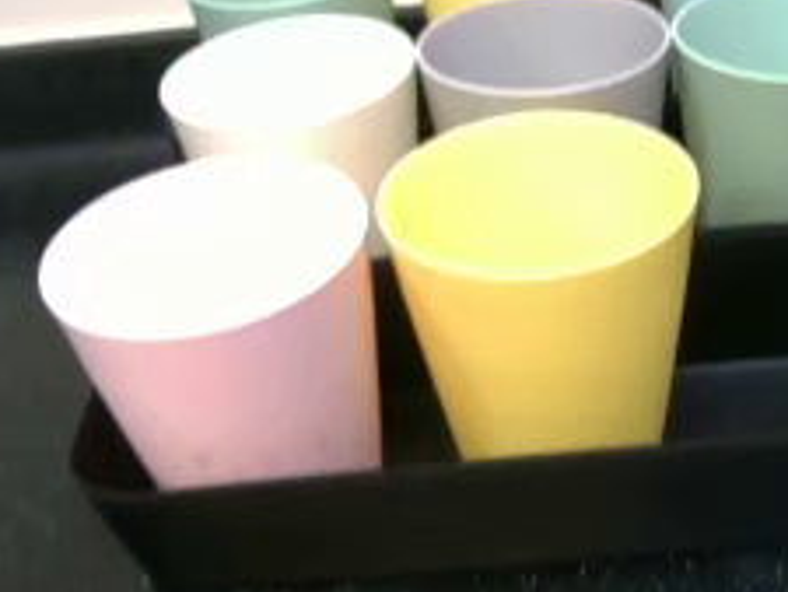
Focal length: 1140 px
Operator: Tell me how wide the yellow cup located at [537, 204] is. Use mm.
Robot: 64 millimetres.
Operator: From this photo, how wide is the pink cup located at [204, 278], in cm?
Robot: 6.4 centimetres.
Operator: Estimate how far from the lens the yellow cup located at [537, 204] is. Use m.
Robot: 0.295 metres.
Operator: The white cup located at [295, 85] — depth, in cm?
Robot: 34.5 centimetres.
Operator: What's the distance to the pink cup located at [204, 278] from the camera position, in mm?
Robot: 279 millimetres.
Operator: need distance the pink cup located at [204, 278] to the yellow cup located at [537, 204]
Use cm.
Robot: 8.6 centimetres.
